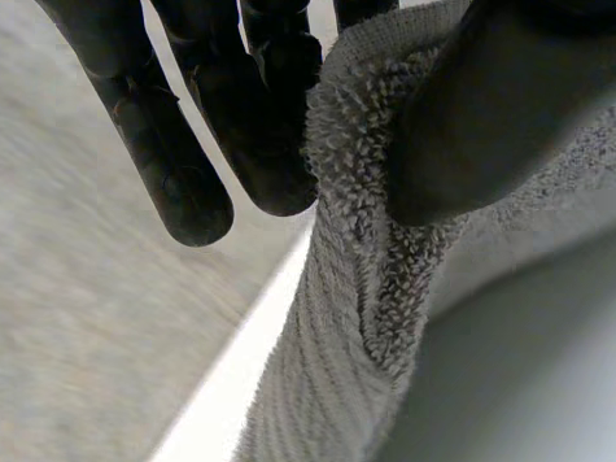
**Need depth of the point at (167, 260) from the camera. Give it in millimeters. Leave out the unit.**
639

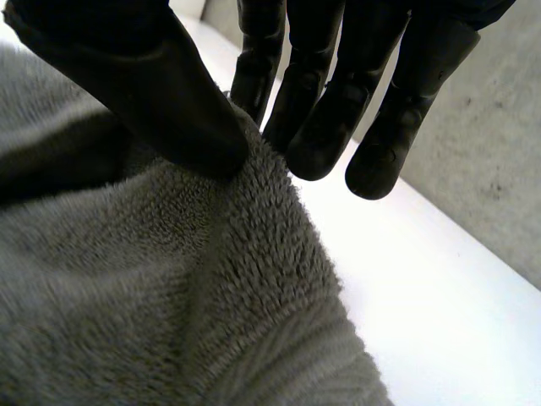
**Need depth of the point at (332, 252) from the camera. Give it in millimeters. Leave out the unit.**
305

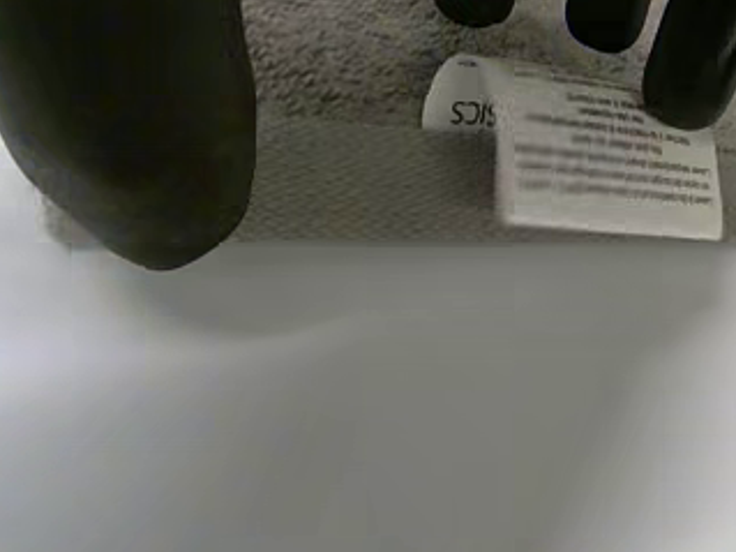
**Need depth of the point at (370, 306) from the camera. Give it in millimeters. Leave out the unit.**
131

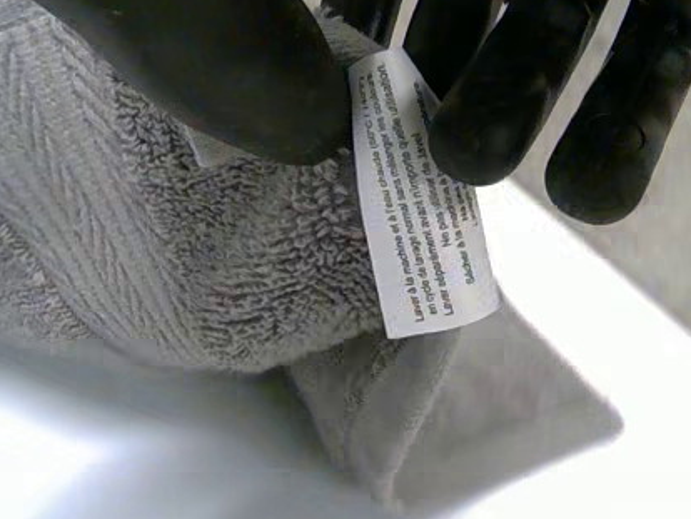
**Need depth of the point at (618, 504) from the camera. Give it in millimeters. Leave out the unit.**
309

